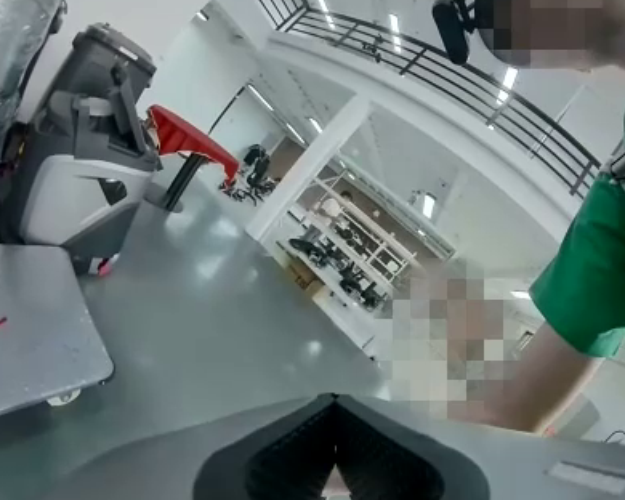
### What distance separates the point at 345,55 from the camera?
Roughly 2962 millimetres.

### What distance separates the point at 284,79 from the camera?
Roughly 5168 millimetres.

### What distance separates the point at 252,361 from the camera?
Roughly 1385 millimetres.

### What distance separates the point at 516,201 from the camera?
Roughly 2064 millimetres.

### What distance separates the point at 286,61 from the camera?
Roughly 3466 millimetres.

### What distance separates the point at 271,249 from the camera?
Roughly 3433 millimetres.

